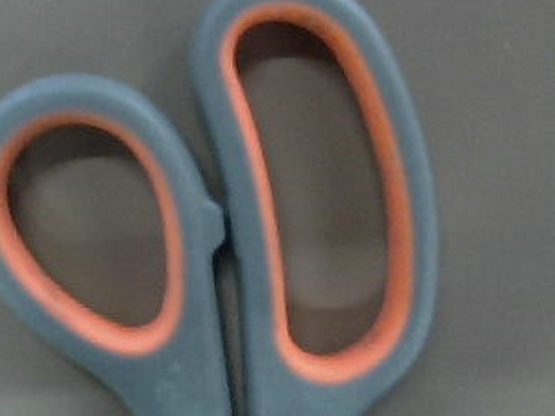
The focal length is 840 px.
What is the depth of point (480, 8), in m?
0.145
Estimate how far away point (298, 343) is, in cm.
15.2
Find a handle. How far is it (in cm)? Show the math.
Pixel: (307, 397)
Edges: (240, 284), (435, 258)
Apparent span = √((435 − 240)² + (284 − 258)²) = 197 px
Real span ≈ 3.5 cm
Depth = focal length × real span ÷ apparent span = 840 × 3.5 ÷ 197 = 14.9 cm
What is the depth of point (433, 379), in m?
0.154
